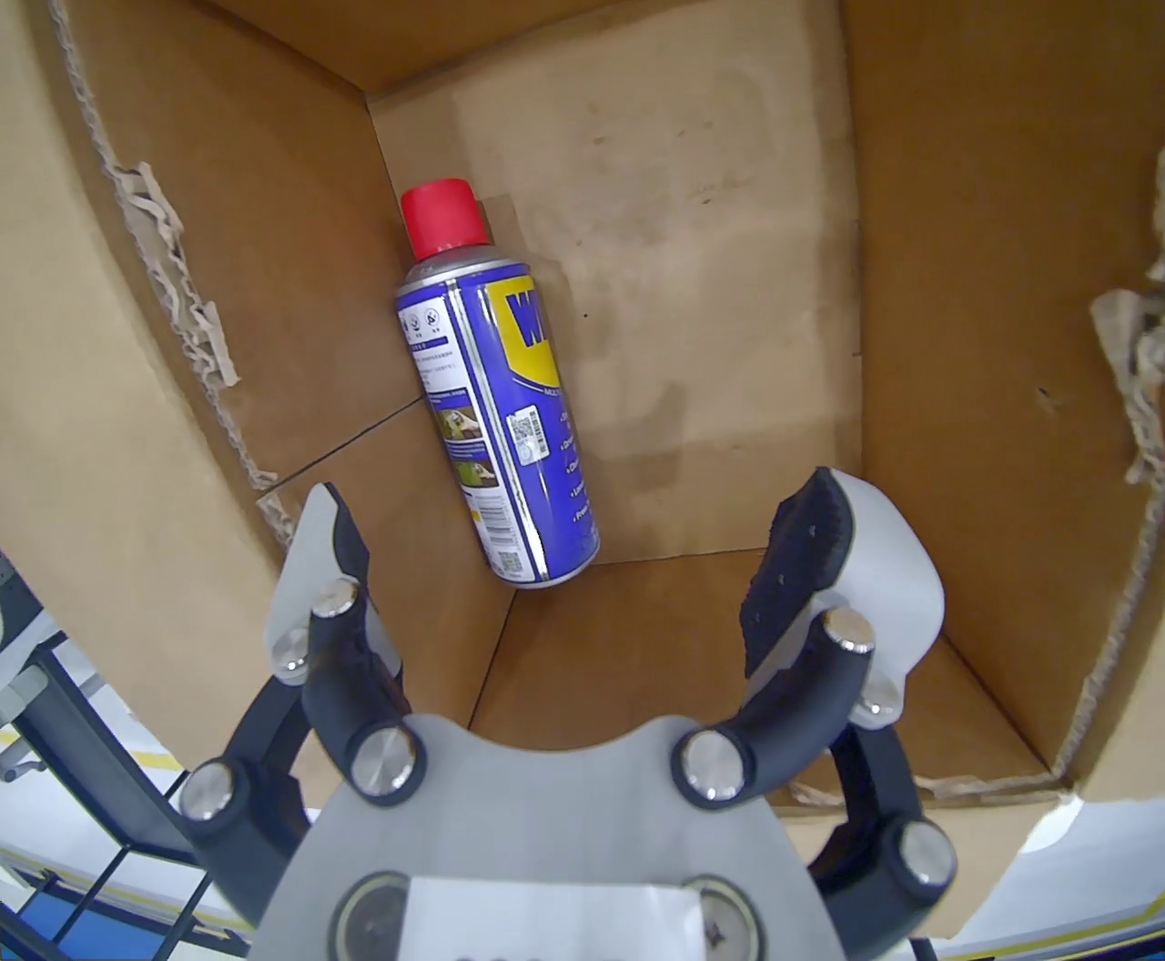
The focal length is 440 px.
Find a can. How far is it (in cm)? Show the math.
Position in the image: (497, 418)
Edges: (434, 181), (545, 587)
Size in the image = √((545 − 434)² + (587 − 181)²) = 421 px
Real size ≈ 19.3 cm
Depth = focal length × real size / size in the image = 440 × 19.3 / 421 = 20.2 cm
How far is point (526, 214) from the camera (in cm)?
21.5
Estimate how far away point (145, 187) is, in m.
0.099
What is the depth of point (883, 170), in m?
0.160
